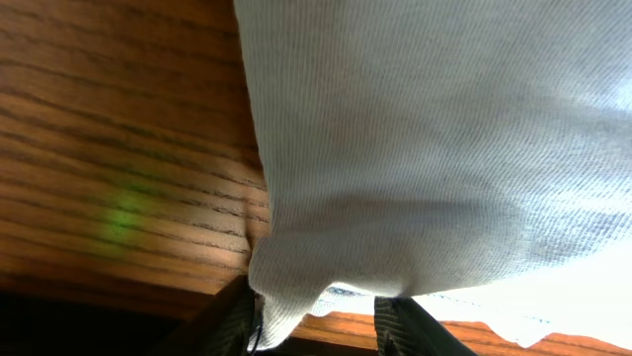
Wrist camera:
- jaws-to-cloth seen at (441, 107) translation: Right by 2.6 centimetres; up by 5.7 centimetres; back by 0.5 centimetres.
